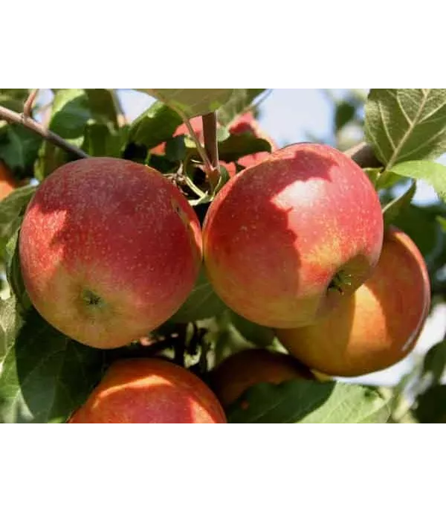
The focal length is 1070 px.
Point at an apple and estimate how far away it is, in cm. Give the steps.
Location: (108, 251)
Edge pixels: (107, 347), (110, 158)
Span in pixels = √((110 - 107)² + (347 - 158)²) = 189 px
Actual span ≈ 7.6 cm
Depth = focal length · actual span / span in pixels = 1070 · 7.6 / 189 = 43.0 cm
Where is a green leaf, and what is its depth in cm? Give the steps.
Location: (309, 405)
Edge pixels: (229, 408), (386, 403)
Span in pixels = √((386 - 229)² + (408 - 403)²) = 157 px
Actual span ≈ 7.4 cm
Depth = focal length · actual span / span in pixels = 1070 · 7.4 / 157 = 50.4 cm
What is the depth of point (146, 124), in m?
0.515
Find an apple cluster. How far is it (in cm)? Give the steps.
Location: (250, 262)
Edge pixels: (21, 271), (426, 277)
Span in pixels = √((426 - 21)² + (277 - 271)²) = 405 px
Actual span ≈ 16.7 cm
Depth = focal length · actual span / span in pixels = 1070 · 16.7 / 405 = 44.1 cm
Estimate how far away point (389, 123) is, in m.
0.513
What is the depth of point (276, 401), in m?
0.509
